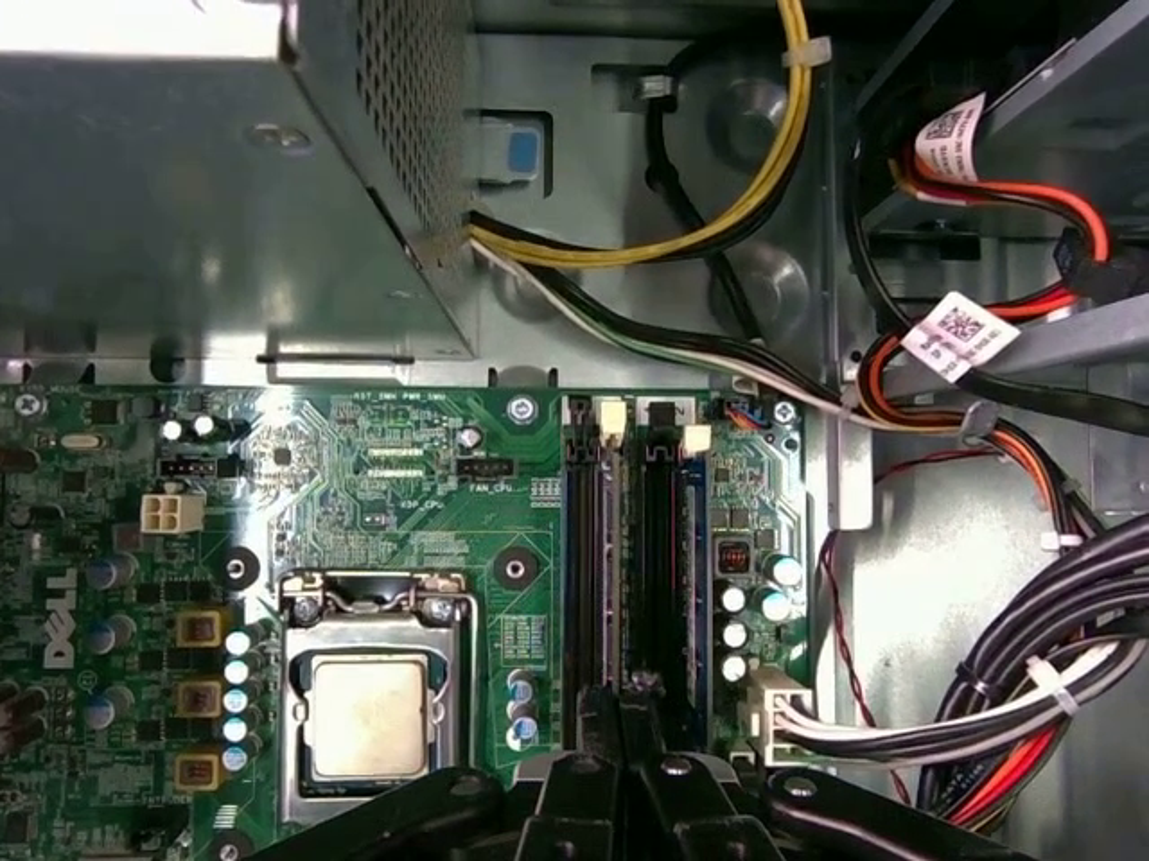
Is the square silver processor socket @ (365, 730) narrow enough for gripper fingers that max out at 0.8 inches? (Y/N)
N.

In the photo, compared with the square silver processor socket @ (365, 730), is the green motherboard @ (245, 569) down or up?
Up.

